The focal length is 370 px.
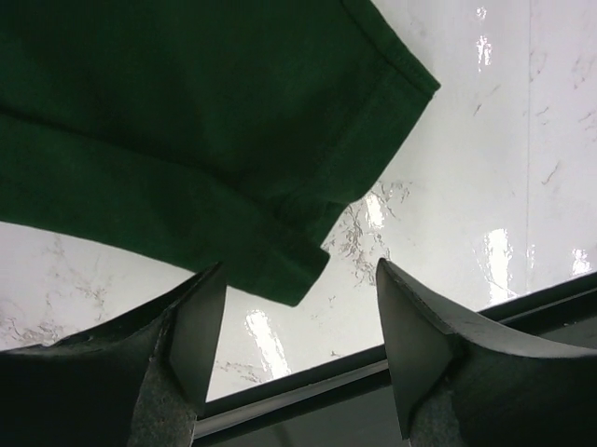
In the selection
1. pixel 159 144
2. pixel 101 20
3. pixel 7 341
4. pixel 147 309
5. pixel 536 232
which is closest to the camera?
pixel 147 309

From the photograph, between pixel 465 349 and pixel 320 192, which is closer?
pixel 465 349

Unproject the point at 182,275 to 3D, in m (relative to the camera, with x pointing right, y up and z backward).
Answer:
(-0.060, -0.025, -0.180)

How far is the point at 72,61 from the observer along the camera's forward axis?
133mm

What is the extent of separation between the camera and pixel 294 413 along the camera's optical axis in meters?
0.236

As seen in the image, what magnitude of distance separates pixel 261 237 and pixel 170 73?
0.249 feet

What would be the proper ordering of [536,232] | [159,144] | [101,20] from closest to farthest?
1. [101,20]
2. [159,144]
3. [536,232]

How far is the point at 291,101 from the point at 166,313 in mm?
99

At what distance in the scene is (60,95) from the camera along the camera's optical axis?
0.136 metres

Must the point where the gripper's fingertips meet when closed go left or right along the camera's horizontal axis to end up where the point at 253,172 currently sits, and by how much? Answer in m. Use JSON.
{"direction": "left", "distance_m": 0.020}

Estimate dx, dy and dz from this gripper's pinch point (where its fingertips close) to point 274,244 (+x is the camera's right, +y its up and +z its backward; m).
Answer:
(-0.011, 0.010, -0.016)

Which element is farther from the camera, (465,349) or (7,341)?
(7,341)

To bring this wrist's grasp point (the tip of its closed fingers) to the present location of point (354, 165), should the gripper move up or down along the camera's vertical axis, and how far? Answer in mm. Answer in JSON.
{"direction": "up", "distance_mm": 45}

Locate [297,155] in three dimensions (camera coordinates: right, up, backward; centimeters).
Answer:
(-0.3, 3.0, -15.8)

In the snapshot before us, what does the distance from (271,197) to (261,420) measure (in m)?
0.157

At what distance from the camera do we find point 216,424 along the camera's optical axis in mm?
230

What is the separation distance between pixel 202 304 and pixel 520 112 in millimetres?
168

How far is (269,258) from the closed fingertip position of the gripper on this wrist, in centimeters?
2.3

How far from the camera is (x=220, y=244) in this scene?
0.534ft

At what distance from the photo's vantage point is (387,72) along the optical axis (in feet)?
0.491

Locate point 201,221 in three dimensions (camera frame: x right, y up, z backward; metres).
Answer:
(-0.044, 0.002, -0.158)

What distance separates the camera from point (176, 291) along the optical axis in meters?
0.111

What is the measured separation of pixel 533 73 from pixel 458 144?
0.147 ft

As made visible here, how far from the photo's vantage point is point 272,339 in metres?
0.208

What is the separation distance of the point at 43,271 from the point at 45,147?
6.4 cm

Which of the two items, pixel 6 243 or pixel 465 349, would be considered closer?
pixel 465 349

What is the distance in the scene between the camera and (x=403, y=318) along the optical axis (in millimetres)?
110
